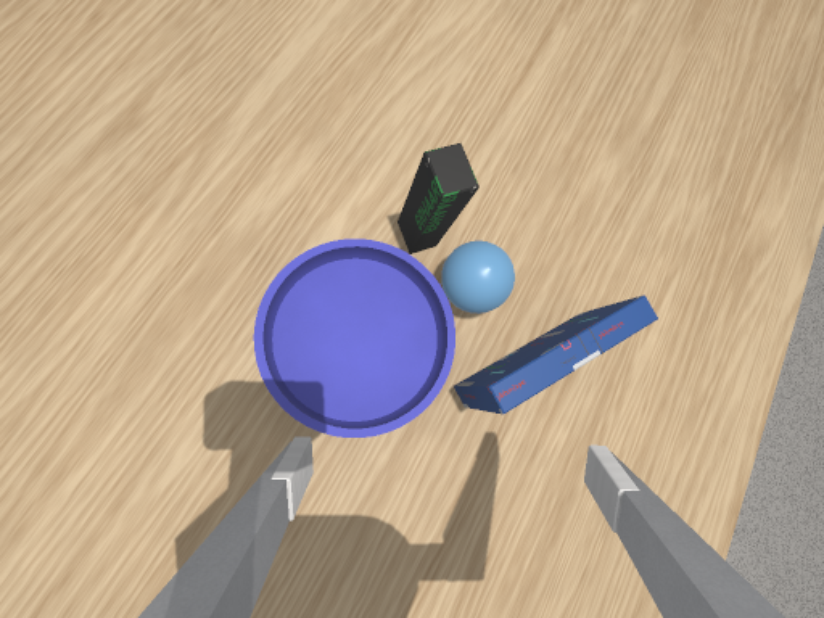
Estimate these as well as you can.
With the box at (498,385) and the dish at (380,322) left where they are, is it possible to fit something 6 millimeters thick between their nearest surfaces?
Yes
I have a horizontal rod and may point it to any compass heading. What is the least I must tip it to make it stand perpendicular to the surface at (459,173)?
Approximately 90°
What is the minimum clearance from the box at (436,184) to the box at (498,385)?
Approximately 83 millimeters
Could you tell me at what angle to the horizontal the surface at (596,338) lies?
Approximately 0°
